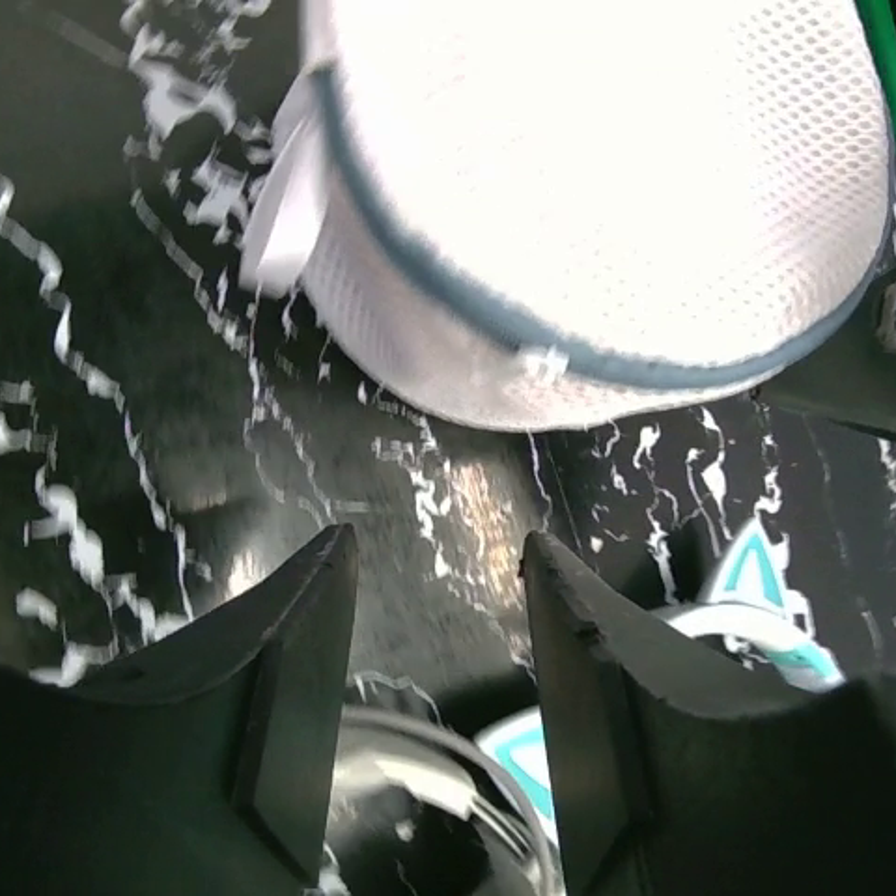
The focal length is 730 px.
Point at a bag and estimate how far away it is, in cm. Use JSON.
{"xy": [559, 215], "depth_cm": 15.5}
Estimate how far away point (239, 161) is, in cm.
24.4
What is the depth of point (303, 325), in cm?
25.4
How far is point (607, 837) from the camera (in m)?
0.080
